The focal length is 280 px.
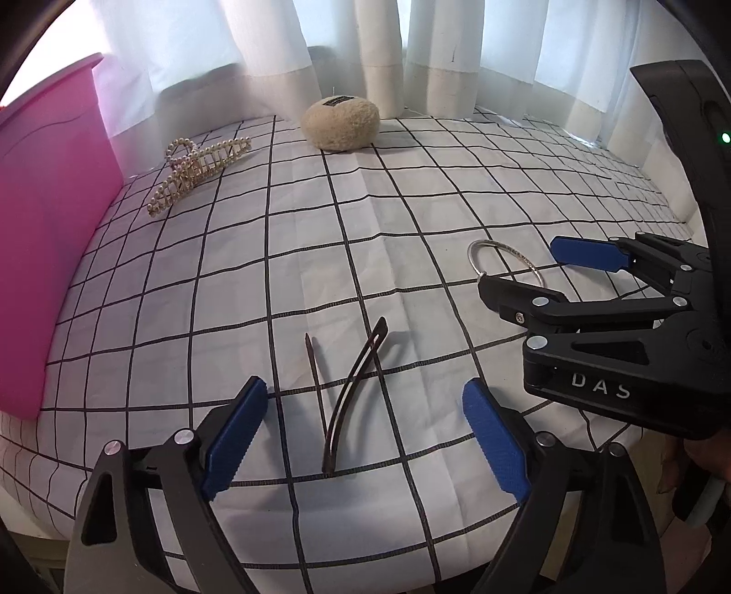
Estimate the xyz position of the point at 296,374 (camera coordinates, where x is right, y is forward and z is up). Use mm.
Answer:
(-31, 120, -31)

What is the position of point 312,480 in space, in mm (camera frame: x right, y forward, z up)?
(-21, 94, -70)

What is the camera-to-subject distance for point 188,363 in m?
0.120

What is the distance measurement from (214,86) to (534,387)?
1.404 feet

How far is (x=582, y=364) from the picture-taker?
0.204 ft

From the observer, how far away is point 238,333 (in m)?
0.130

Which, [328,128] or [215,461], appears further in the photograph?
[328,128]

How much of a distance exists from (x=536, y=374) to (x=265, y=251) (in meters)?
0.151

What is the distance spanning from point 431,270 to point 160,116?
0.392 meters

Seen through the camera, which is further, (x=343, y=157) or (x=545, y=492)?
(x=343, y=157)

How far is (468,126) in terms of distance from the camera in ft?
0.890

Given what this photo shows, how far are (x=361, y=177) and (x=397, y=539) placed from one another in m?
0.219

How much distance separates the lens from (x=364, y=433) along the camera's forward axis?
10.6 cm

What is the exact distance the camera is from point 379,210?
17.5 centimetres

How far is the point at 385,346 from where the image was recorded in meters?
0.127

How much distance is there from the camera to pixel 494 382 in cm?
11.8

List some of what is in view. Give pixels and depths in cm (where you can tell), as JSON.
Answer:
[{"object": "beige fluffy pouch", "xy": [343, 124], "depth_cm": 19.2}, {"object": "pink bin", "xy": [41, 238]}, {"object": "brown open hair clip", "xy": [350, 389], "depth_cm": 11.4}]

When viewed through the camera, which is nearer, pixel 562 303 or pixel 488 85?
pixel 562 303
